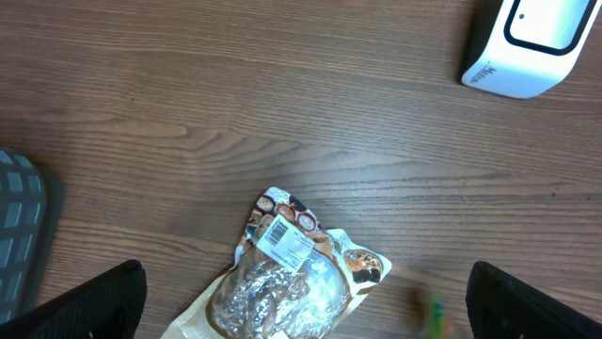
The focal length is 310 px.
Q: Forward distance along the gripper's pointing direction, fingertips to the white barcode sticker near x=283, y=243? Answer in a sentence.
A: The forward distance from the fingertips along the gripper's pointing direction to the white barcode sticker near x=283, y=243 is 17.2 cm.
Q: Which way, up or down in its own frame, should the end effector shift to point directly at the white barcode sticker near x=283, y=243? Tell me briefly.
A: Go down.
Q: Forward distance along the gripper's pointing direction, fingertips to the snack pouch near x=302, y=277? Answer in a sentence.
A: The remaining forward travel before the fingers are even with the snack pouch near x=302, y=277 is 15.4 cm.
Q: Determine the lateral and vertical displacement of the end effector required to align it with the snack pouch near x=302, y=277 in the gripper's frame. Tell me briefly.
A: Move 0.1 cm left and 15.5 cm down.
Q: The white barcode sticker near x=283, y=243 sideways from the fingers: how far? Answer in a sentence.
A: Laterally, the white barcode sticker near x=283, y=243 lies away from the gripper tips by 2.0 cm left.
